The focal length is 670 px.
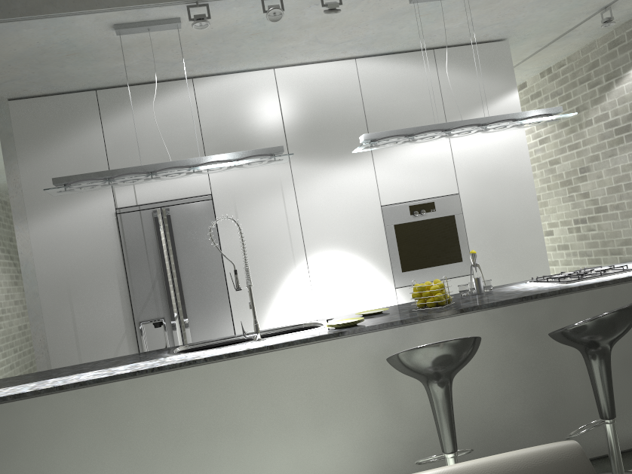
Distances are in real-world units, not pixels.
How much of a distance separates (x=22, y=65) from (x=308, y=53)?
2.13 metres

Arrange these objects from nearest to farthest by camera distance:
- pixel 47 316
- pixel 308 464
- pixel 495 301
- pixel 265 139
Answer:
pixel 308 464, pixel 495 301, pixel 47 316, pixel 265 139

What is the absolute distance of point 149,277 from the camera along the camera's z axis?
5193 millimetres

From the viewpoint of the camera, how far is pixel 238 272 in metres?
5.36

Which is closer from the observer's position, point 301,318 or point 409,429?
point 409,429

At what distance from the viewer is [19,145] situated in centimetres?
511

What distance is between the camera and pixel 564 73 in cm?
708

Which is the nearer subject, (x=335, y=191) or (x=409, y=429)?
(x=409, y=429)

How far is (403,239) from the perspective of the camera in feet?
18.5

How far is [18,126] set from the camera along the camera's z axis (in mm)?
5119

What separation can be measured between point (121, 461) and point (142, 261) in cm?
213

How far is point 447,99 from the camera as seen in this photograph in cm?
578

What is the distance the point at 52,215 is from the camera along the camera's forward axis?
5127 millimetres

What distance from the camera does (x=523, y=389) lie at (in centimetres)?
372

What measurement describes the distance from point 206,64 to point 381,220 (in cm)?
189

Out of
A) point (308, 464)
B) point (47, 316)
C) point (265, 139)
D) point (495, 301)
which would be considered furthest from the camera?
point (265, 139)

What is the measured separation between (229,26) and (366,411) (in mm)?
2637

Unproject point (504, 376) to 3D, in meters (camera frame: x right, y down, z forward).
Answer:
(1.04, 0.77, 3.71)

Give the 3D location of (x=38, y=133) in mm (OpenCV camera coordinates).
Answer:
(-2154, -801, 5143)

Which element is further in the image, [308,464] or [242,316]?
[242,316]

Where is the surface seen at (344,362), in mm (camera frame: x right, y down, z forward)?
(150, 668, 3545)

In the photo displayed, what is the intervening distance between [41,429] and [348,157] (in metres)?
3.27

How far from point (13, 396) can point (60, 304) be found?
6.37 feet
